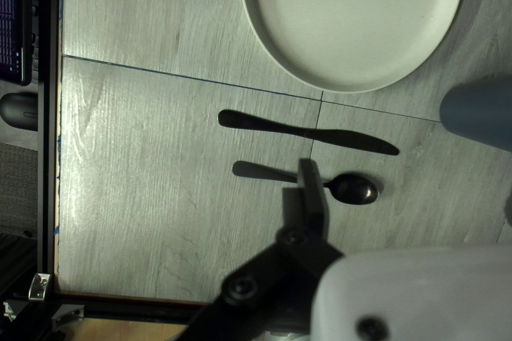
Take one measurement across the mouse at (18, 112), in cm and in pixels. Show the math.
True size: about 8.7 cm
Edges: (18, 92), (18, 128)
Size in the image = 128 - 92 = 36 px
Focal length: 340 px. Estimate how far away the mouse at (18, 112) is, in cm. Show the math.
Distance = focal length * true size / size in the image = 340 * 8.7 / 36 = 82.2 cm
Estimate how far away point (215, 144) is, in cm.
42.6
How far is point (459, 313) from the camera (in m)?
0.069
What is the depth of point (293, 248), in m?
0.104
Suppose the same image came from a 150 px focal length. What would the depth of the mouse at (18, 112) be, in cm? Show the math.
Distance = focal length * true size / size in the image = 150 * 8.7 / 36 = 36.2 cm
